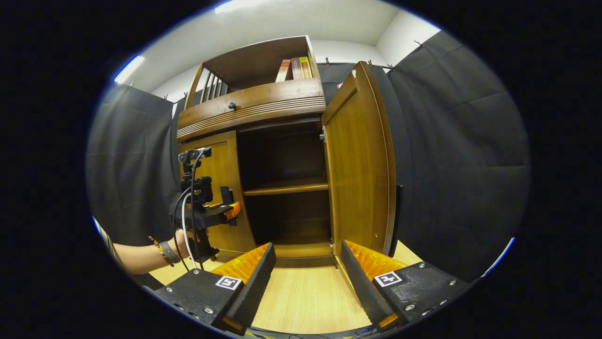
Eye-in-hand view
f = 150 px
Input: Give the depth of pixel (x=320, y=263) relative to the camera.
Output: 52.1 centimetres
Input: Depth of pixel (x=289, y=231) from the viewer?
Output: 70.9 centimetres
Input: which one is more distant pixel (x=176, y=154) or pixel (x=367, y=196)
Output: Pixel (x=176, y=154)
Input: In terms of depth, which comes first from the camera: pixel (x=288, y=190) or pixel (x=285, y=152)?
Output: Pixel (x=288, y=190)
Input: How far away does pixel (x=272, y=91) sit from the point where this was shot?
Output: 40.6 centimetres
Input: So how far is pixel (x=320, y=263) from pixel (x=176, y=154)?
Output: 143.4 centimetres
